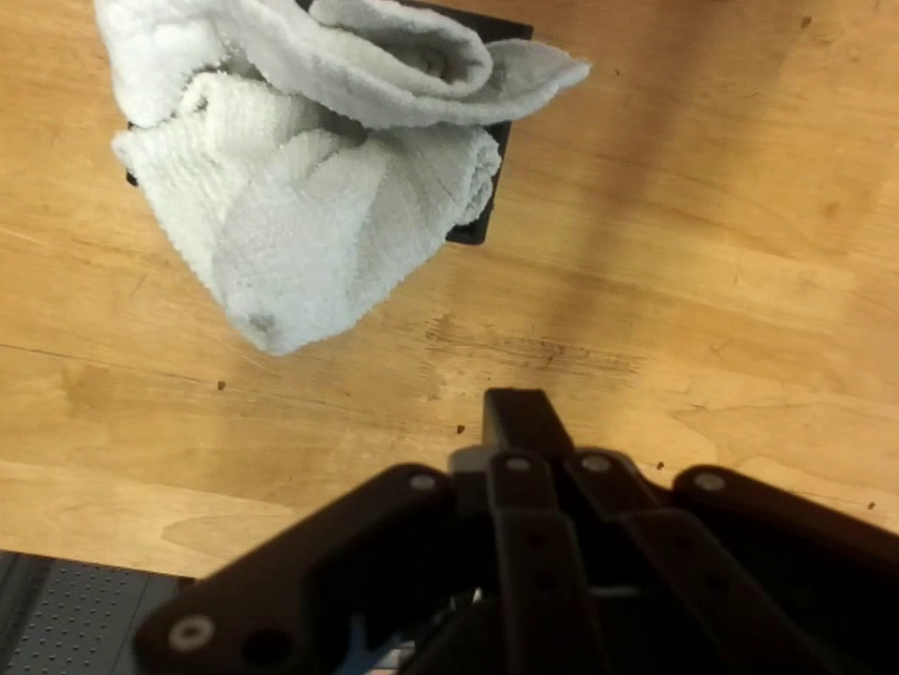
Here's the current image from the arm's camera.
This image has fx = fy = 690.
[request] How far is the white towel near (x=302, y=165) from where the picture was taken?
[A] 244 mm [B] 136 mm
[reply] [A]
